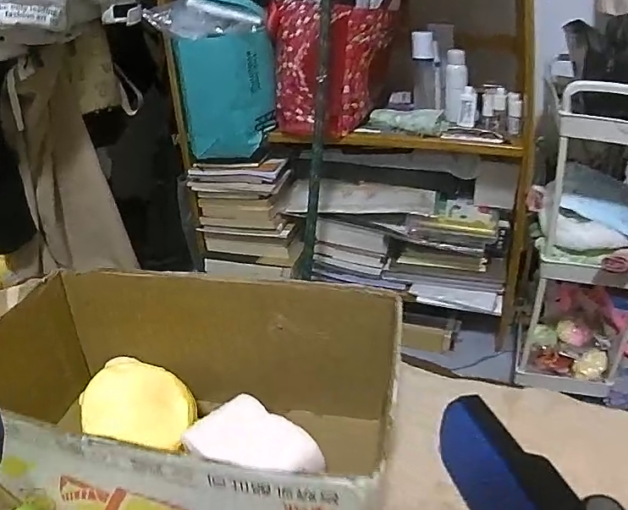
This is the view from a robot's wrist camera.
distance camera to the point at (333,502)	0.199 m
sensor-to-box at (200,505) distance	0.217 m
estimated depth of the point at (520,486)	0.077 m
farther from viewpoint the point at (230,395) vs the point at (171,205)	the point at (171,205)
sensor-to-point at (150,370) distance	0.339 m
